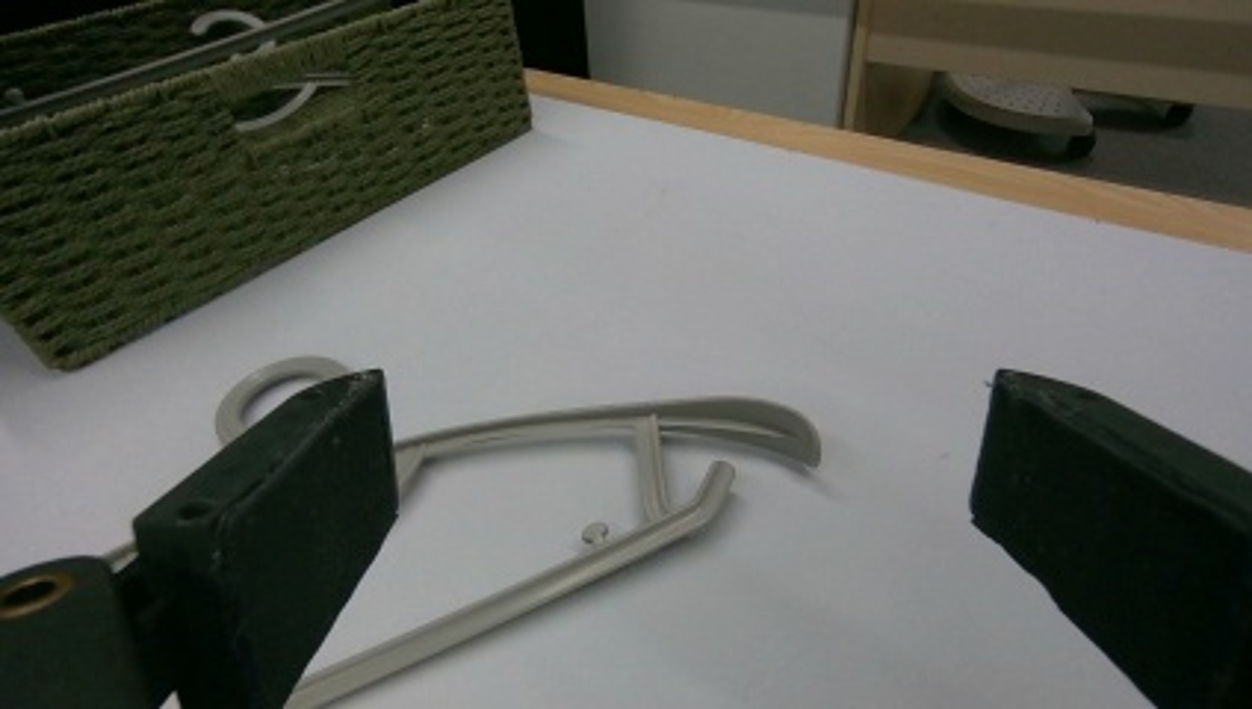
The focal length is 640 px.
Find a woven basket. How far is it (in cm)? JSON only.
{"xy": [157, 202], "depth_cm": 36.2}
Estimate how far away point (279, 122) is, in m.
0.40
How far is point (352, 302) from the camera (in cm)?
38.7
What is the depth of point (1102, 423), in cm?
7.6
